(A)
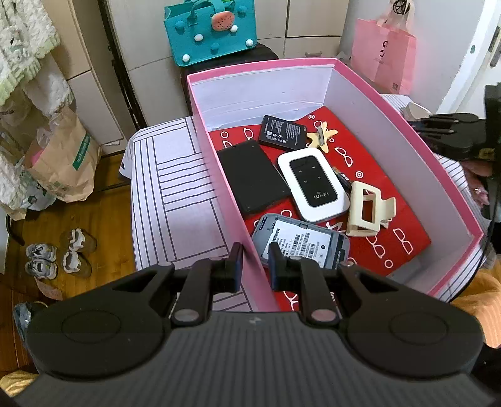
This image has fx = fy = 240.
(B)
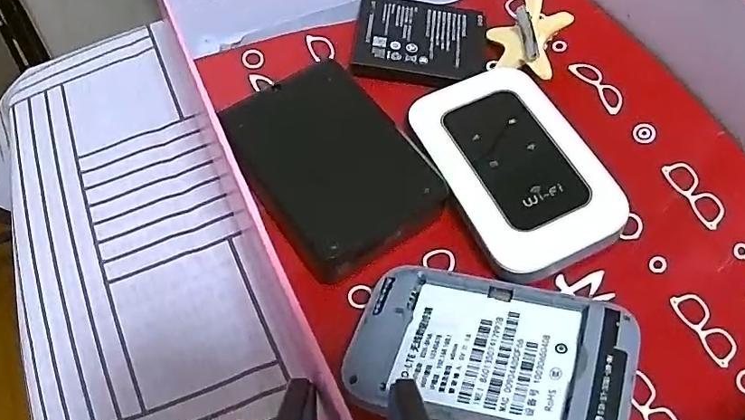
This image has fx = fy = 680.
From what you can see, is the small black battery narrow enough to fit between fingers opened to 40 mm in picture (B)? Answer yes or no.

no

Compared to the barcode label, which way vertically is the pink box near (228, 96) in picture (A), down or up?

up

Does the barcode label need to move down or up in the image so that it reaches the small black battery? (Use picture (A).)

up

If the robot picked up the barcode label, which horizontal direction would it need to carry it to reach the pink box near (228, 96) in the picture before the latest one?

left

